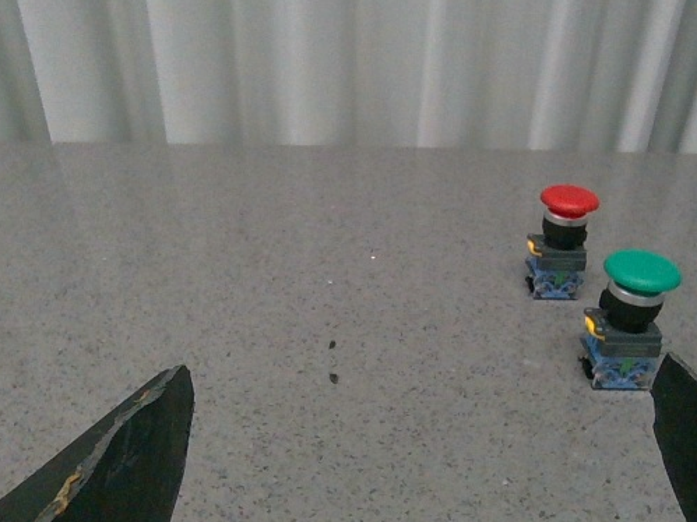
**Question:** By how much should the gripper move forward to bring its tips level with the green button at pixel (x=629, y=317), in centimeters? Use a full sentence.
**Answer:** The forward offset of the green button at pixel (x=629, y=317) from the gripper's fingertips along the gripper's pointing direction is 16.7cm.

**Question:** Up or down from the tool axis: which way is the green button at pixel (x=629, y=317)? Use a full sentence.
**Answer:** In the gripper's frame, pointing straight at the green button at pixel (x=629, y=317) requires the gripper to move down.

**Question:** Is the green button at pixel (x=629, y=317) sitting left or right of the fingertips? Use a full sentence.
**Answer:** To bring the tool in line with the green button at pixel (x=629, y=317), nudge it right.

